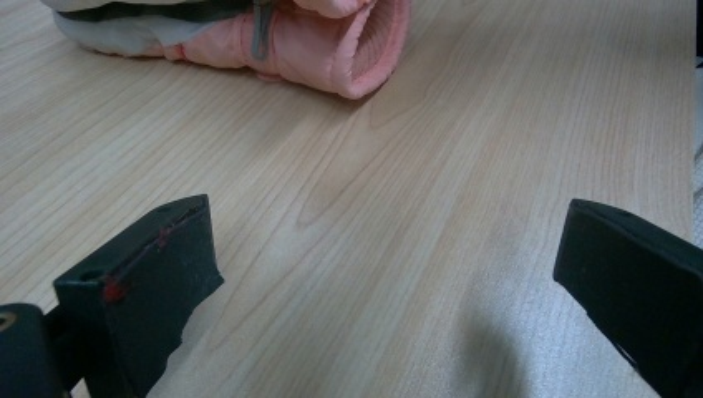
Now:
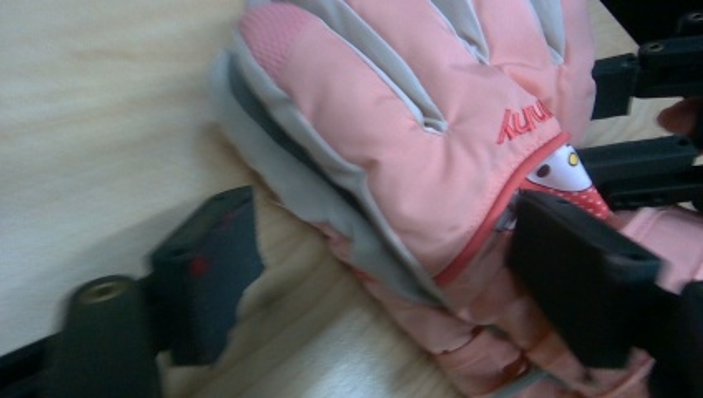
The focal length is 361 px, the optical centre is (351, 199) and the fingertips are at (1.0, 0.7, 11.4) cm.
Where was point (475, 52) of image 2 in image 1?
out of view
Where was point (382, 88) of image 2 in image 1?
out of view
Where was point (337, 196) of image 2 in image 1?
[160, 14]
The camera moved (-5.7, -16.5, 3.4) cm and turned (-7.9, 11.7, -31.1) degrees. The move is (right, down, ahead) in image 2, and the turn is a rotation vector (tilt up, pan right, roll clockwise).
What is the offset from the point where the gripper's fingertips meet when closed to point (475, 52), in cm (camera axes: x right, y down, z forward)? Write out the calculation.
Same point in image 1: out of view, so can't triangulate
Depth by eye ≈ 12.8 cm
Right of the camera = (x − centre x) × depth / focal length = (475 − 351) × 12.8 / 361 = 4.4 cm
Down from the camera = (y − centre y) × depth / focal length = (52 − 199) × 12.8 / 361 = -5.2 cm
From the fingertips = (right, down, depth) − fingertips = (4.4, -5.2, 12.8) − (1.0, 0.7, 11.4) = (3.4, -5.9, 1.4) cm
Between the fingers? no
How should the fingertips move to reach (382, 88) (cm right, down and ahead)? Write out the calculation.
Same point in image 1: out of view, so can't triangulate
Depth by eye ≈ 11.1 cm
Right of the camera = (x − centre x) × depth / focal length = (382 − 351) × 11.1 / 361 = 1.0 cm
Down from the camera = (y − centre y) × depth / focal length = (88 − 199) × 11.1 / 361 = -3.4 cm
From the fingertips = (right, down, depth) − fingertips = (1.0, -3.4, 11.1) − (1.0, 0.7, 11.4) = (0.0, -4.1, -0.3) cm
Between the fingers? no
